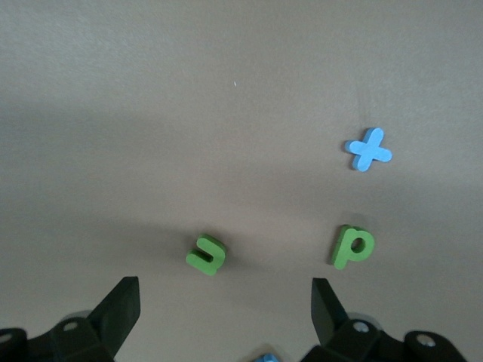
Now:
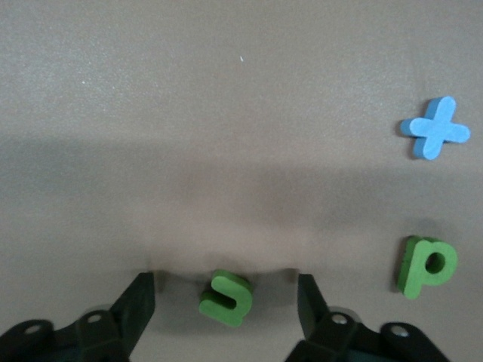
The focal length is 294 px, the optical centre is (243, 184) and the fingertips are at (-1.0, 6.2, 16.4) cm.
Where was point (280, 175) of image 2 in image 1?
[254, 170]
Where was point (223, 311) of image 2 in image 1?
[203, 263]
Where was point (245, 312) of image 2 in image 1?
[219, 265]
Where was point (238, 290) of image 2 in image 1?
[215, 249]
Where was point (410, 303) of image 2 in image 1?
[338, 273]
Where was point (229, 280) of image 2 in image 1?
[209, 241]
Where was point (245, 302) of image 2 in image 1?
[219, 258]
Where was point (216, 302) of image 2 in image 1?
[199, 256]
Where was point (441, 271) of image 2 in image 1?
[361, 251]
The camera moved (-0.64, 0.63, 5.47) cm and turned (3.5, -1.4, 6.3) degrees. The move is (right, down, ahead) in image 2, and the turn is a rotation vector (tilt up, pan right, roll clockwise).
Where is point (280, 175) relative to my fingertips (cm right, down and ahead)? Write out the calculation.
Same point in image 1: (254, 170)
Lens distortion: small
Without the rotation = (254, 170) rotated by (-3.5, 1.4, -6.3) degrees = (261, 186)
Disparity in x = 261 − 280 = -19 px
Pixels from centre = 261 − 243 = 18 px
Depth = (focal length × move right − pixels from centre × move ahead) ÷ disparity = (294 × (-0.64) − 18 × 5.47) ÷ (-19) = (-188.16 − 98.46) ÷ (-19) = -286.62 ÷ (-19) = 15.1 cm
Right of the camera = (x − centre x) × depth ÷ focal length = (280 − 243) × 15.1 ÷ 294 = 1.9 cm
Down from the camera = (y − centre y) × depth ÷ focal length = (175 − 184) × 15.1 ÷ 294 = -0.5 cm
From the fingertips = (right, down, depth) − fingertips = (1.9, -0.5, 15.1) − (-1.0, 6.2, 16.4) = (2.9, -6.7, -1.3) cm
If I closed now, would that point be between the fingertips? no
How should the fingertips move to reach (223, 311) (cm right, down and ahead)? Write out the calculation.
Same point in image 1: (203, 263)
Lens distortion: small
Without the rotation = (203, 263) rotated by (-3.5, 1.4, -6.3) degrees = (220, 286)
Disparity in y = 286 − 311 = -25 px
Pixels from centre = 286 − 184 = 102 px
Depth = (focal length × move down − pixels from centre × move ahead) ÷ disparity = (294 × 0.63 − 102 × 5.47) ÷ (-25) = (185.22 − 557.94) ÷ (-25) = -372.72 ÷ (-25) = 14.9 cm
Right of the camera = (x − centre x) × depth ÷ focal length = (223 − 243) × 14.9 ÷ 294 = -1.0 cm
Down from the camera = (y − centre y) × depth ÷ focal length = (311 − 184) × 14.9 ÷ 294 = 6.4 cm
From the fingertips = (right, down, depth) − fingertips = (-1.0, 6.4, 14.9) − (-1.0, 6.2, 16.4) = (0.0, 0.2, -1.5) cm
If I closed now, would that point be between the fingertips? yes
